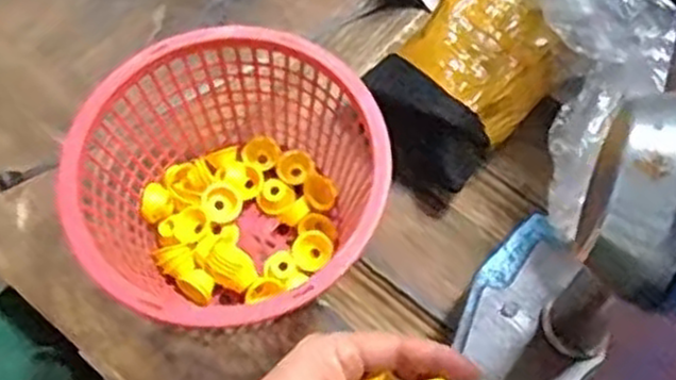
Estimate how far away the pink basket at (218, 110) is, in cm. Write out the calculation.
Endpoints: (57, 172), (392, 172)
Actual span ≈ 19.6 cm
Apparent span = 392 - 57 = 335 px
Focal length ≈ 800 px
Distance from the camera = focal length × actual span / apparent span = 800 × 19.6 / 335 = 46.8 cm
